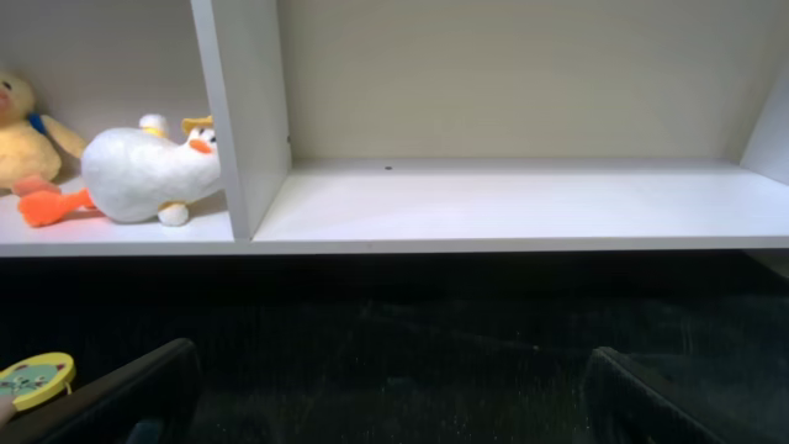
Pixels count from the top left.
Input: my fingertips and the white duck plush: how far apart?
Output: 29.0cm
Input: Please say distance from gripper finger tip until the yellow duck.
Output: 44.4cm
